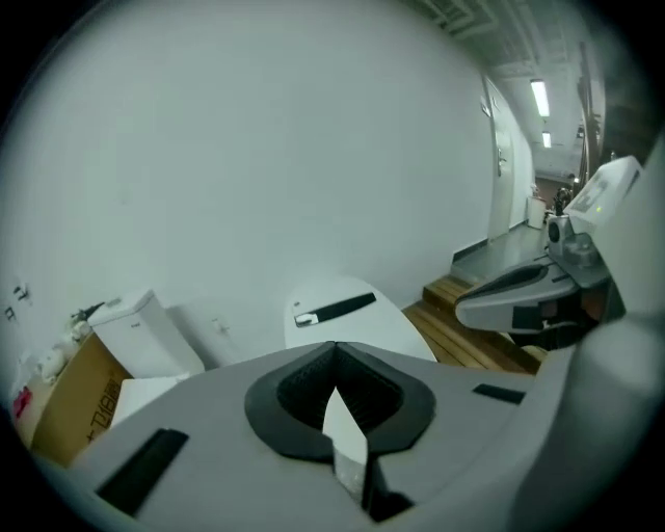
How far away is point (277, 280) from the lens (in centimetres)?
67.1

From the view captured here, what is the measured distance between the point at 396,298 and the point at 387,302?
19.97 inches

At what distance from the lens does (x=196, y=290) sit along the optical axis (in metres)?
0.540

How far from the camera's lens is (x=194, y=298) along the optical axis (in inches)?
21.51

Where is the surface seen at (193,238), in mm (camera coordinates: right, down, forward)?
(-532, -100, 477)

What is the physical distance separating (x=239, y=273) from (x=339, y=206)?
51.5cm

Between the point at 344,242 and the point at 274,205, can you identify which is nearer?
the point at 274,205

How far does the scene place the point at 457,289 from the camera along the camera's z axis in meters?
1.029

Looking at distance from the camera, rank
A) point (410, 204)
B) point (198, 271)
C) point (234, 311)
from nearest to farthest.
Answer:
1. point (198, 271)
2. point (234, 311)
3. point (410, 204)

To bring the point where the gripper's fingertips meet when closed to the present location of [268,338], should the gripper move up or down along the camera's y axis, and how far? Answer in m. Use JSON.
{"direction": "down", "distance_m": 0.334}

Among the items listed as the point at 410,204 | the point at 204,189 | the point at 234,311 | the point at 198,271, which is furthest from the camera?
the point at 410,204

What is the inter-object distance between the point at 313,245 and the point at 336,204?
0.208 m

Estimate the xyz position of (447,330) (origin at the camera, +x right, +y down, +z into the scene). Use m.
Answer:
(0.731, 0.428, 0.837)

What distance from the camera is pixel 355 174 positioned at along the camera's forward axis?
641mm

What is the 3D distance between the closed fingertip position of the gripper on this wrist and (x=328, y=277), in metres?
0.659

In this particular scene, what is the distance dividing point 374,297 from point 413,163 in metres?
0.760

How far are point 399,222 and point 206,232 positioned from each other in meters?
0.921

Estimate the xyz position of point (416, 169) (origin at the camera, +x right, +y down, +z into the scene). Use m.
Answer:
(0.469, -0.539, 0.753)

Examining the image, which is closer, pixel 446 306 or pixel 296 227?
pixel 296 227

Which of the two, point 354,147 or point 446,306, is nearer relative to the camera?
point 354,147

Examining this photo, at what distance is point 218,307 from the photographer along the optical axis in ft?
1.979

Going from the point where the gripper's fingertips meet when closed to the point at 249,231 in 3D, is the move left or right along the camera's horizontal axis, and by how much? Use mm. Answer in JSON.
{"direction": "left", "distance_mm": 332}

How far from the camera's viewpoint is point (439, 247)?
3.444ft

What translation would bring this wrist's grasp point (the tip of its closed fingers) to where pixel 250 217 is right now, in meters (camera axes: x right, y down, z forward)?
(-0.322, -0.232, 0.434)

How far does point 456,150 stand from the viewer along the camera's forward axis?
82.7cm

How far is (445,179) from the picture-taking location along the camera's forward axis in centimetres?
86.5

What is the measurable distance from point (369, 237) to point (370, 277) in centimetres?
23.6
